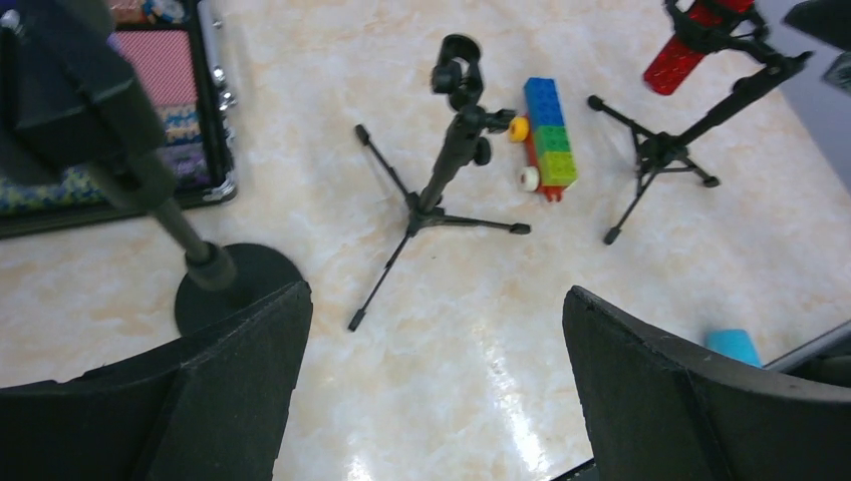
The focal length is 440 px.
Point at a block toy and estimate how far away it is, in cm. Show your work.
Location: (539, 129)
Opposite edges: (525, 84), (555, 201)
Size in the image = √((555 − 525)² + (201 − 84)²) = 121 px
True size ≈ 14.0 cm
Depth = focal length × true size ÷ size in the image = 440 × 14.0 ÷ 121 = 50.9 cm
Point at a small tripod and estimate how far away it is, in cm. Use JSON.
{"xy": [465, 144], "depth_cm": 28.6}
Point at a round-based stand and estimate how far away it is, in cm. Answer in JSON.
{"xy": [267, 271], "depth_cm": 38.5}
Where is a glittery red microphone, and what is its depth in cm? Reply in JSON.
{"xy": [677, 59], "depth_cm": 42.6}
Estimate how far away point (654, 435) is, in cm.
8.5
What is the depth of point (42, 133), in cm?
10.0
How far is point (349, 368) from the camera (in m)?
0.387
